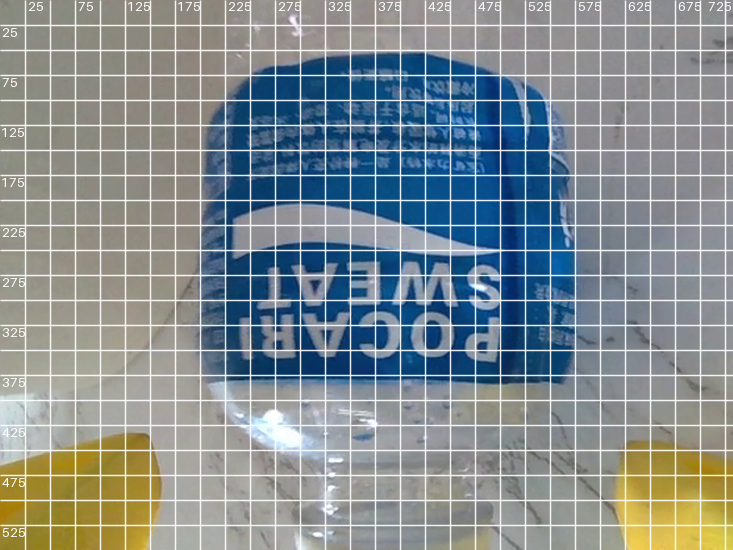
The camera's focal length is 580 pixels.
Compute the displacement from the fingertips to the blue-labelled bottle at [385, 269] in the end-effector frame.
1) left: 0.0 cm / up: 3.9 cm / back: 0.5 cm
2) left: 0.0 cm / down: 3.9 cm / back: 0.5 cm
1)

